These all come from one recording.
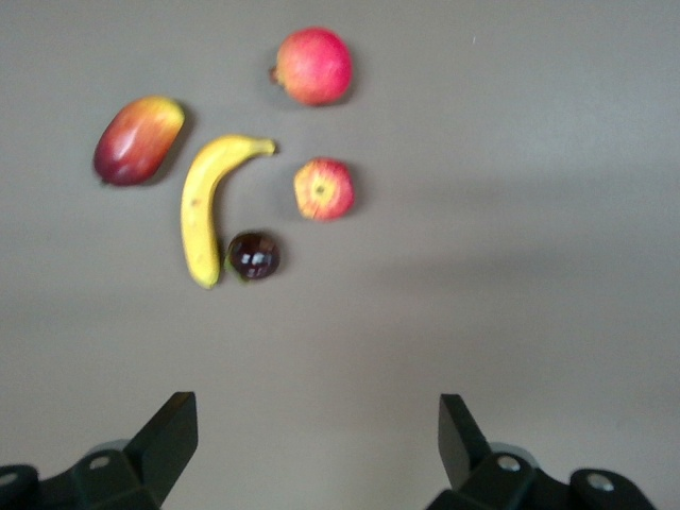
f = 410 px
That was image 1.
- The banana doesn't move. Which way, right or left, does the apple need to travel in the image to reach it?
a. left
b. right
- a.
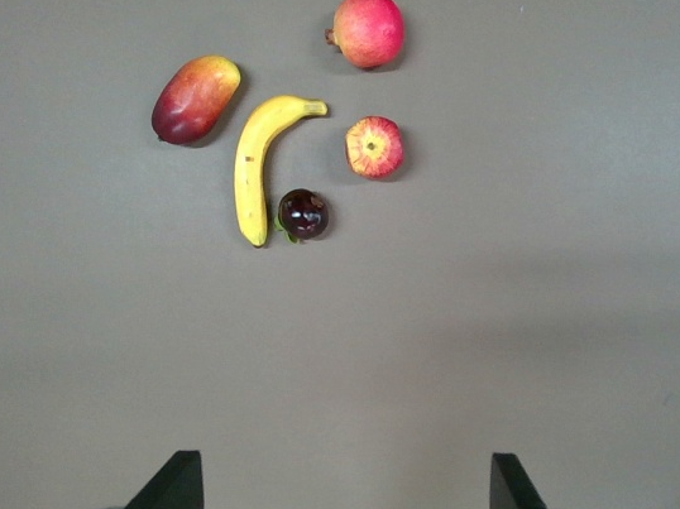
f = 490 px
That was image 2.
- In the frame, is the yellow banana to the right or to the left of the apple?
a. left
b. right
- a.
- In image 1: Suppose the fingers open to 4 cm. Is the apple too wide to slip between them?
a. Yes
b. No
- a.
